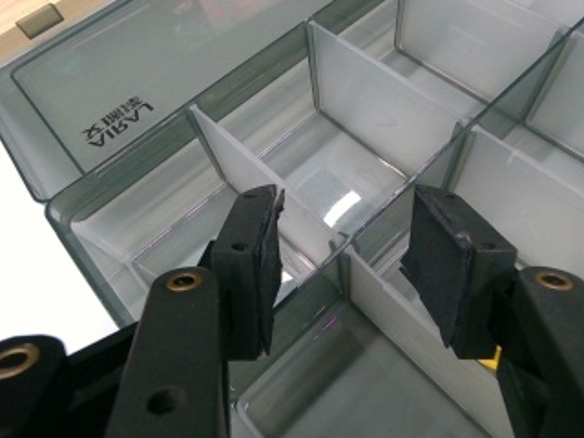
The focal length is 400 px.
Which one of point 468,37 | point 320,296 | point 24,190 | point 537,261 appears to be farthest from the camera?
point 24,190

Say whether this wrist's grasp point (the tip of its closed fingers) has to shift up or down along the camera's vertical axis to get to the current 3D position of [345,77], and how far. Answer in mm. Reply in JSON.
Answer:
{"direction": "up", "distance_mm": 50}

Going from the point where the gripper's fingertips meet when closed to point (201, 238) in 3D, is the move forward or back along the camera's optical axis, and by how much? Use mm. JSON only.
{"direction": "forward", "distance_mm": 33}

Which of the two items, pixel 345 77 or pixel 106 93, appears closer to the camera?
pixel 345 77

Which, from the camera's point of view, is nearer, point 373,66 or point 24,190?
point 373,66

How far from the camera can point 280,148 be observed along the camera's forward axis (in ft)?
0.52

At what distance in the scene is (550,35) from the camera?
0.383 feet

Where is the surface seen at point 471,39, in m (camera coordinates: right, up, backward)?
(0.066, 0.066, -0.141)

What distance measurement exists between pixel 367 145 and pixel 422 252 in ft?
0.26

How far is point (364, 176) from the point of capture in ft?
0.48

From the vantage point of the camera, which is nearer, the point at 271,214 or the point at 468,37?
the point at 271,214

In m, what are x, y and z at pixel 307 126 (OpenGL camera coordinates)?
(0.007, 0.037, -0.160)

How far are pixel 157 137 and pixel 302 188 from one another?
0.176ft

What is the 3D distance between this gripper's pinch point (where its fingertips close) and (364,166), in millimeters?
44

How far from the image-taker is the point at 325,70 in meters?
0.14

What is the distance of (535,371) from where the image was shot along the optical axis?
0.05m

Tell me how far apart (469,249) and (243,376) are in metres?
0.06

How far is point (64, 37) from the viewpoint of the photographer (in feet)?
0.69

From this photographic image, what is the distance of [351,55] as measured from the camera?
0.400 feet

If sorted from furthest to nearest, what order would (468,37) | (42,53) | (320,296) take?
1. (42,53)
2. (468,37)
3. (320,296)

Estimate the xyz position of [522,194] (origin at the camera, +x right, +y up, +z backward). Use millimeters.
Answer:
(62, 7, -102)

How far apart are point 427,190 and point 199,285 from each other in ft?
0.17

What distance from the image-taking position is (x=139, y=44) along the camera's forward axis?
0.660 ft

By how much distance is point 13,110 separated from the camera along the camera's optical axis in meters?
0.19

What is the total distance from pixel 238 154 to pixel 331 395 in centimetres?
7.3

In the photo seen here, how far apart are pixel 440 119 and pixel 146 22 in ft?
0.56

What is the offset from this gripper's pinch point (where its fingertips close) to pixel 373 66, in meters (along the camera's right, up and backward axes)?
(0.007, 0.048, -0.007)
